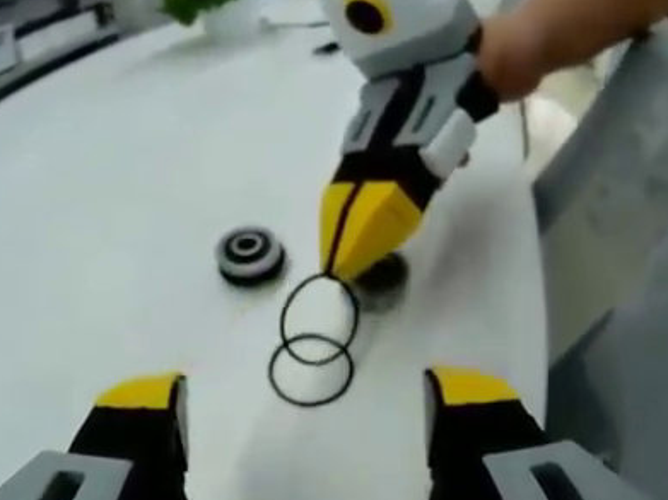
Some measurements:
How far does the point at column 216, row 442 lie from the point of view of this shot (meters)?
Somewhere near 0.15 m.
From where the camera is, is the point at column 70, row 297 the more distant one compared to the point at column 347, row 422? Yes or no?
yes
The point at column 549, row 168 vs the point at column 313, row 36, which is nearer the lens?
Should be the point at column 549, row 168.
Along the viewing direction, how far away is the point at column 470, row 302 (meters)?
About 0.22 m from the camera.
